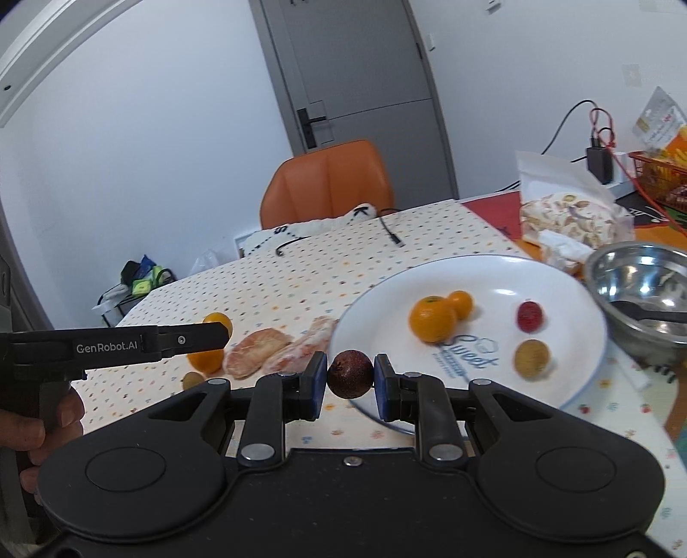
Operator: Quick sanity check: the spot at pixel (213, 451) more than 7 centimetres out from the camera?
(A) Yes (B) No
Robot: B
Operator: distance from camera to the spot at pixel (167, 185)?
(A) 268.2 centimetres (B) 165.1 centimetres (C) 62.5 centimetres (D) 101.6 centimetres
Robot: B
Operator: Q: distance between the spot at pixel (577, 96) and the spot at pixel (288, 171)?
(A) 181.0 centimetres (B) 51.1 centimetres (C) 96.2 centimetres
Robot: C
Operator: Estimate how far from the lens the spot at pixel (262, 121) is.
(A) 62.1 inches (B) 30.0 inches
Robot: A
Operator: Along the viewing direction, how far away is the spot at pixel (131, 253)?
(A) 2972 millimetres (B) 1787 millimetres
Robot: B
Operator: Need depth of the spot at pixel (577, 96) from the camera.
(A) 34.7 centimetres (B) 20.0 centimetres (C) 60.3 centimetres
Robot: C
